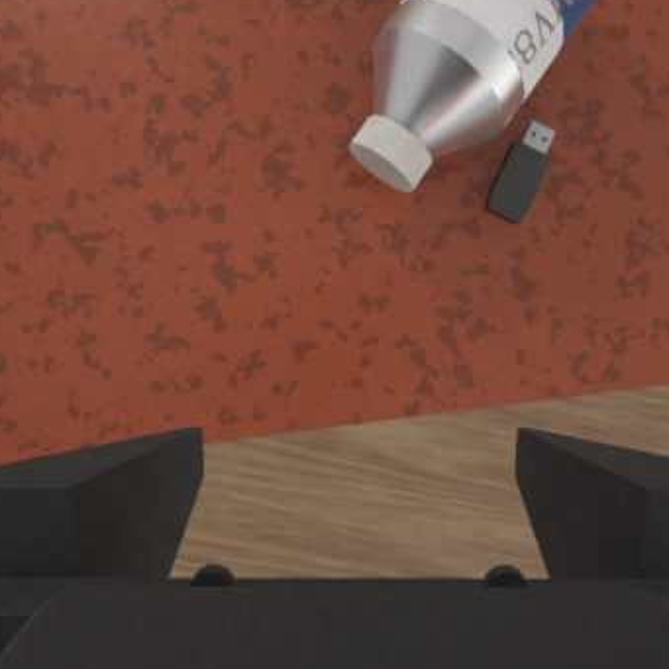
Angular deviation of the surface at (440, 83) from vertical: 55 deg
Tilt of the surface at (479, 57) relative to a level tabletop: 13 deg
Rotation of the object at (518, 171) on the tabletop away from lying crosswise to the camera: 65 deg
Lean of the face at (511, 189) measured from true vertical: 90 deg
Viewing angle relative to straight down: 5 deg
